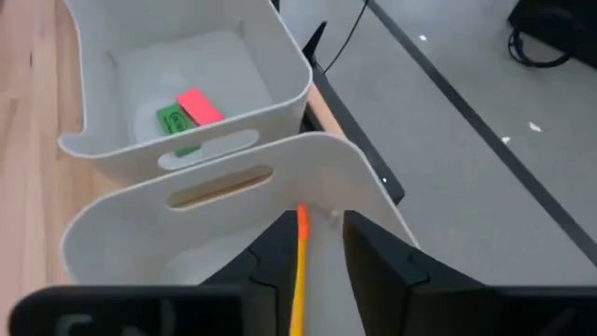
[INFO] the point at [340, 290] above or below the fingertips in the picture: below
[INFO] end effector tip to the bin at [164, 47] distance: 27.7 cm
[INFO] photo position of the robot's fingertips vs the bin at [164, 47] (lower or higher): lower
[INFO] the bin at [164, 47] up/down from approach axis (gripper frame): up 6.6 cm
